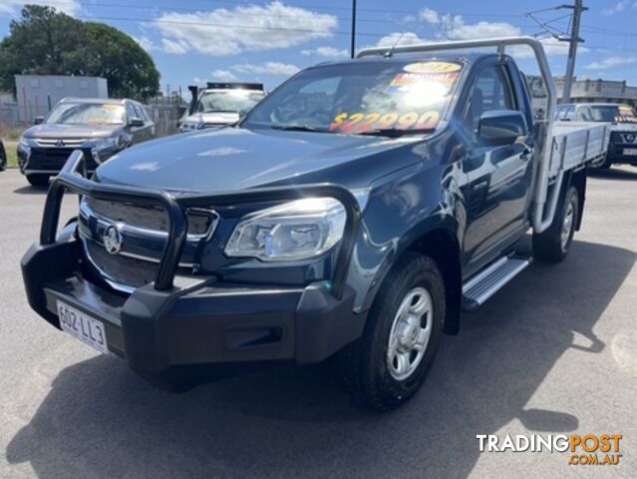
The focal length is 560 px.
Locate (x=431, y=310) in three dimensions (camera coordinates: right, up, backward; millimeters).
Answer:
(607, -384, -2996)

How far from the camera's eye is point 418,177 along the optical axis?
8.95 ft

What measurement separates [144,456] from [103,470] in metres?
0.18

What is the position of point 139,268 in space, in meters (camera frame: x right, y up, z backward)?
(-0.81, -0.13, -2.50)

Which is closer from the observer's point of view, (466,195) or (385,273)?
(385,273)

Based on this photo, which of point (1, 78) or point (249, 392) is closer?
point (249, 392)

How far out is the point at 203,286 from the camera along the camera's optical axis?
2178mm

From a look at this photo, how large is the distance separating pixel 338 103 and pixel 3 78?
57777 mm

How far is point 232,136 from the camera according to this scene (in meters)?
3.36

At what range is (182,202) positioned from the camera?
219 centimetres

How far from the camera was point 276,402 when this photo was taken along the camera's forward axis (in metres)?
2.95

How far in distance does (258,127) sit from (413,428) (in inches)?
86.5

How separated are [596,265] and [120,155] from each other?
15.6 ft

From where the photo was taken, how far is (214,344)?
2139mm

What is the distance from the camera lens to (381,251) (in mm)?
2396

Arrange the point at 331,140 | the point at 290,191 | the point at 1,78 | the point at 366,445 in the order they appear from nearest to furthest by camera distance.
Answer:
the point at 290,191, the point at 366,445, the point at 331,140, the point at 1,78

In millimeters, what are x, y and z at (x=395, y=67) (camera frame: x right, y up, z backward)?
(511, 1146, -3707)

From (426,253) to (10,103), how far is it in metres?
46.6

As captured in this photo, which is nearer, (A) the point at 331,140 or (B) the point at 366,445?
(B) the point at 366,445

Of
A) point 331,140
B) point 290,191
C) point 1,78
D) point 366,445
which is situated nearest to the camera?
point 290,191

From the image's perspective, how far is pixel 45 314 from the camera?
2.75 m

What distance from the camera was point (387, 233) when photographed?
2434 mm

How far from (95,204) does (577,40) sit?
30.1 meters
